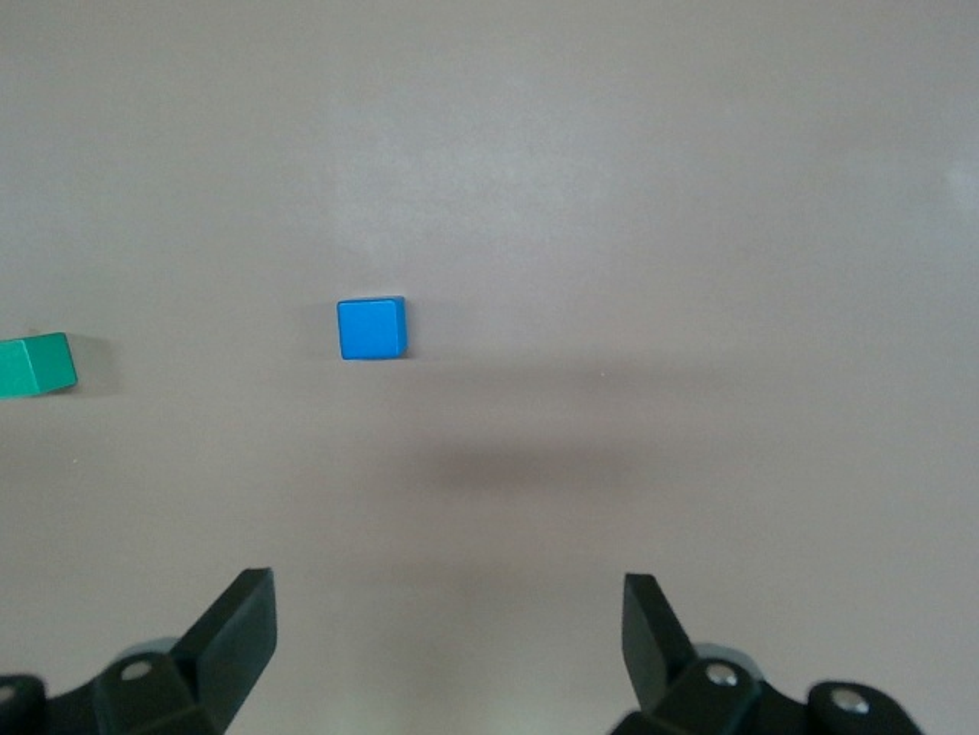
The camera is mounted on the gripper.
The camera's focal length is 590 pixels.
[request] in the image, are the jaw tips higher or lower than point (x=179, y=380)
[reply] lower
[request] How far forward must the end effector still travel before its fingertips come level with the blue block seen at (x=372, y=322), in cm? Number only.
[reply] 34.8
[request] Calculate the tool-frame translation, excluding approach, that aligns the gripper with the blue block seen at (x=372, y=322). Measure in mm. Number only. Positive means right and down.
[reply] -88, -60
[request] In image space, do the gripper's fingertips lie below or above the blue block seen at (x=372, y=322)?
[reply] below
